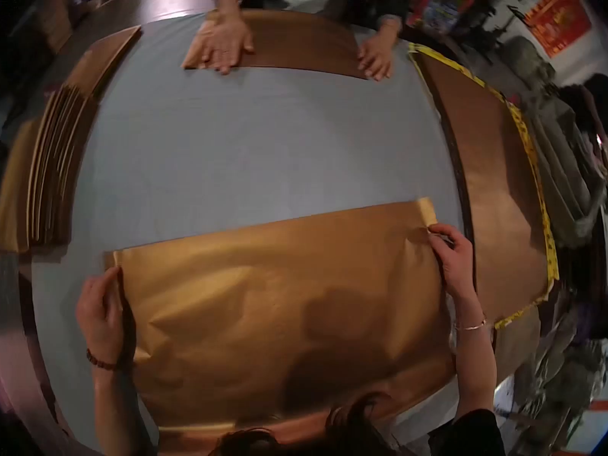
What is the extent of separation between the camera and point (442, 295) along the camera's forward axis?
12.52 inches

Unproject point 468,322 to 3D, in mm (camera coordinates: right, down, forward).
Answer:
(254, 146, 273)

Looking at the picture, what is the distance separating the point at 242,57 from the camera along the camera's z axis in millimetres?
330

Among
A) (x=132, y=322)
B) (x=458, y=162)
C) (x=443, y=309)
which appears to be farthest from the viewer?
(x=458, y=162)

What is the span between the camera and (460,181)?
37.7 centimetres

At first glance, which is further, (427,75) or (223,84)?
(427,75)

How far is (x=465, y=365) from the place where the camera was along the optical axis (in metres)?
0.253

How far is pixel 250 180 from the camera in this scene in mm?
304

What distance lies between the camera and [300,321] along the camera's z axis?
0.911 feet

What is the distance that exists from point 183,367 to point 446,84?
79.9 centimetres

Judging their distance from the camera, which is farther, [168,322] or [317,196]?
[317,196]

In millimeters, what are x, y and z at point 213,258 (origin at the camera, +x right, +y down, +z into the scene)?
(-111, 37, 269)

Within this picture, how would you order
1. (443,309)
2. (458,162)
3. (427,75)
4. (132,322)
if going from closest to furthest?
(132,322), (443,309), (458,162), (427,75)

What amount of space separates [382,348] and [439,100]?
525 millimetres

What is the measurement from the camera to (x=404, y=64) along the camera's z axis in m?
0.413

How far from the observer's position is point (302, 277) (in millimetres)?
287

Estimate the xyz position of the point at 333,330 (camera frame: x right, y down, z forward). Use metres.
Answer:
(0.037, 0.134, 0.283)

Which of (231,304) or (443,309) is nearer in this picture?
(231,304)

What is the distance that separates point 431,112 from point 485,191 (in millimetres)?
204

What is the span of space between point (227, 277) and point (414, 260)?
26.4cm

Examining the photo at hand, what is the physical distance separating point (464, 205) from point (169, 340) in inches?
21.05

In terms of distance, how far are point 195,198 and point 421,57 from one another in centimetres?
63.3

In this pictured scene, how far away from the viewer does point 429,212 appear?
1.105 feet
